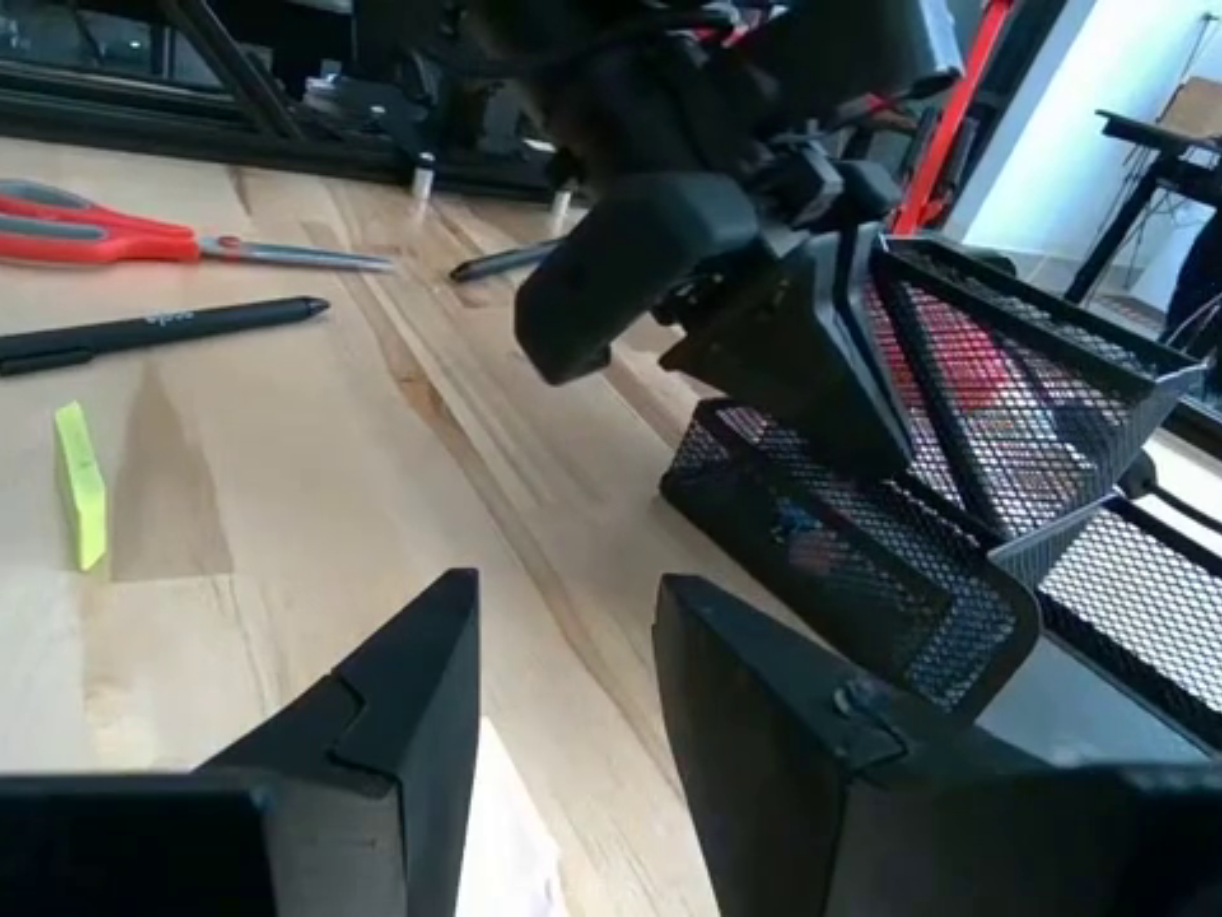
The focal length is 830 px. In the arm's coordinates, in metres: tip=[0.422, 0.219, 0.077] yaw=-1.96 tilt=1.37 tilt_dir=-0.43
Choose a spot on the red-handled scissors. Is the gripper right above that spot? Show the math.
Red-handled scissors: pixel (87, 230)
Spot straight below the gripper: below the image
Gap right in the image ≈ -0.175 m
Gap up in the image ≈ 0.263 m
Image right, in the arm's axes = (cos(yaw), sin(yaw)) = (cos(-1.96), sin(-1.96)) = (-0.379, -0.925)
Image up, in the arm's axes = (-sin(yaw), cos(yaw)) = (0.925, -0.379)
Move = gap right × image right + gap up × image up = -0.175 × (-0.379, -0.925) + 0.263 × (0.925, -0.379) = (0.310, 0.062) m
Target = tip + move = (0.422, 0.219) + (0.310, 0.062) = (0.732, 0.281) m
Length of the move = √(0.310² + 0.062²) = 0.316 m
Lined up (within 0.02 m)? 0.316 ≥ 0.02, so no
